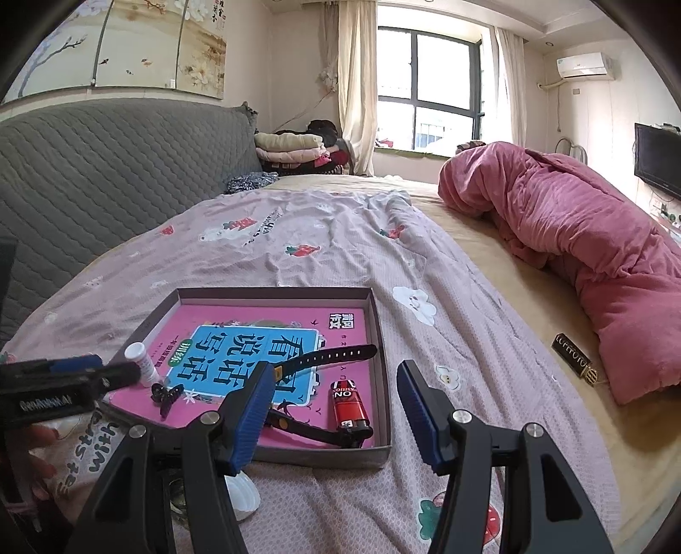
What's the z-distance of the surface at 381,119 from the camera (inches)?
I'd say 112.4 inches.
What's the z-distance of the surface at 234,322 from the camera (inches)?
I'd say 13.1 inches.
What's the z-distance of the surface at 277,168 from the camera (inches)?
I'd say 69.3 inches.
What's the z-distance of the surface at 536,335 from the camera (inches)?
I'd say 12.4 inches.
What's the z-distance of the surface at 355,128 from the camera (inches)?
I'd say 87.2 inches.
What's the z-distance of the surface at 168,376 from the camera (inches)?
I'd say 9.6 inches.
